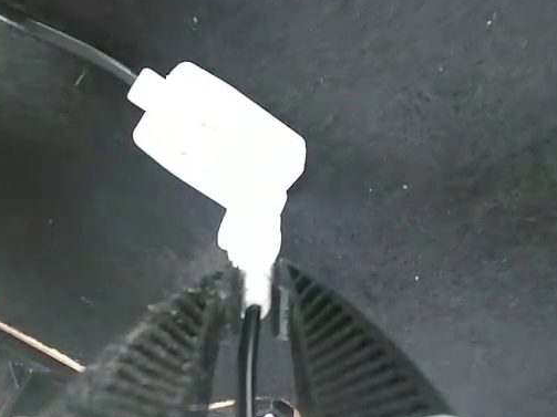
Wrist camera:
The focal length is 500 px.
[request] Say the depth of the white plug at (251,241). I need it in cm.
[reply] 13.9 centimeters from the camera.
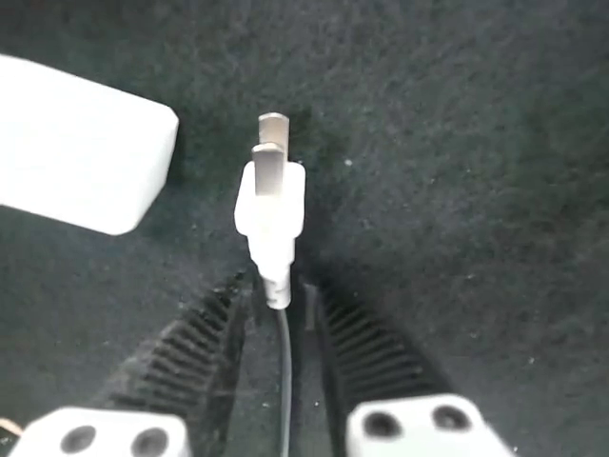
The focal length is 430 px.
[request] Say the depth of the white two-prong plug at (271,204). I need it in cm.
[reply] 9.8 centimeters from the camera.
